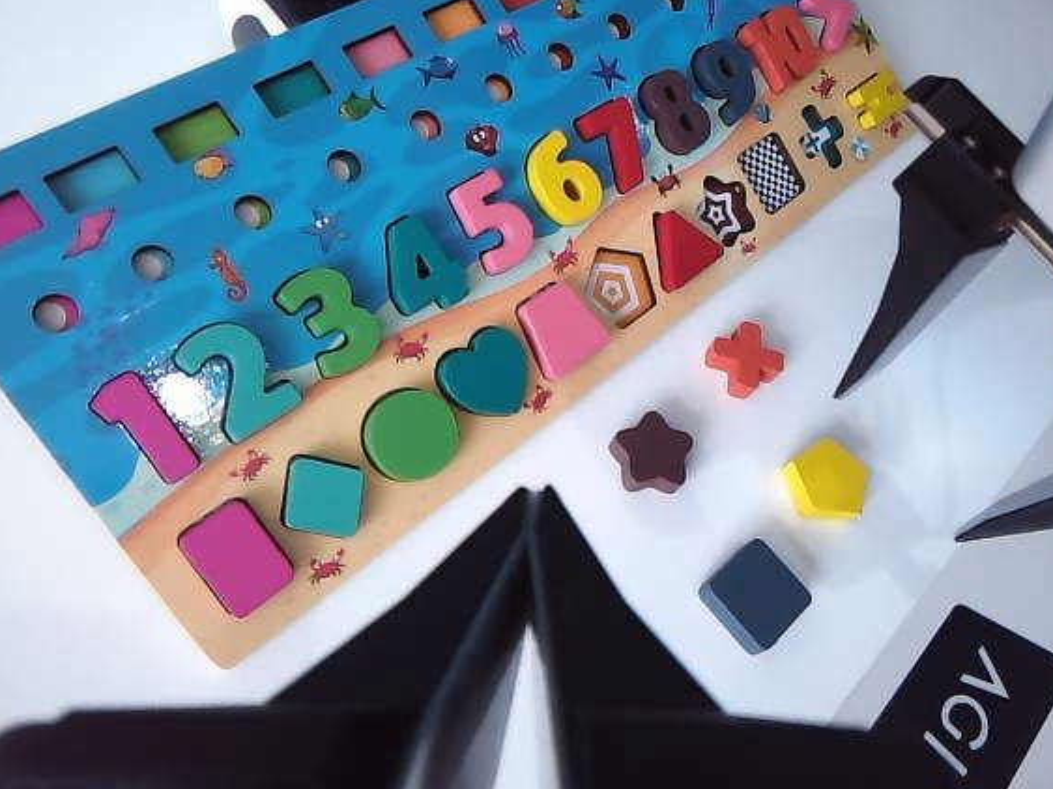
Q: Give your best guess for how wide the yellow pentagon at pixel (823, 477) is. I need it in centimetres. Roughly is fine.
A: About 4 centimeters
Q: What does the navy-grey cube at pixel (754, 593) measure across? I need it in centimetres. Roughly is fine.
A: About 4 centimeters
Q: Based on this photo, what's the distance between the yellow pentagon at pixel (823, 477) and the brown star block at pixel (649, 453)? I need it in centimetres. Roughly is fine.
A: About 8 centimeters
Q: Does the brown star block at pixel (649, 453) surpass 8 centimeters in width? True or false?
A: False
Q: Depth reading at the yellow pentagon at pixel (823, 477)? I need it in centimetres. Roughly is fine.
A: About 37 centimeters
